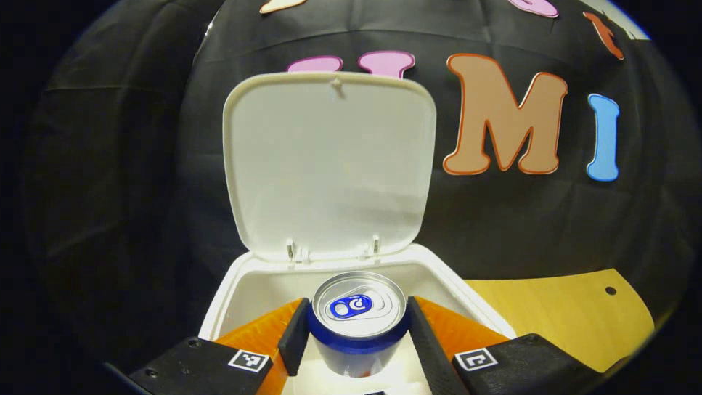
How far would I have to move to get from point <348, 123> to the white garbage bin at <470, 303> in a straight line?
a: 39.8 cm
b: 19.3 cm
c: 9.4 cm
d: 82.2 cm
b
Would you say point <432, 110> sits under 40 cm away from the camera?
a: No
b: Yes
b
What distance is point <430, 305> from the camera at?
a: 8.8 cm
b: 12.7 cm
b
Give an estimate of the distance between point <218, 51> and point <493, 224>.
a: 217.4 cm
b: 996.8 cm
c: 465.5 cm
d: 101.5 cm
d
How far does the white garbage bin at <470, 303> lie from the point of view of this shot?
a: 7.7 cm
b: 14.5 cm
b
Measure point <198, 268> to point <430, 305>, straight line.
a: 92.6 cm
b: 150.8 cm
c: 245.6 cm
a
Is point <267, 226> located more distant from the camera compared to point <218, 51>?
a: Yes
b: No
b
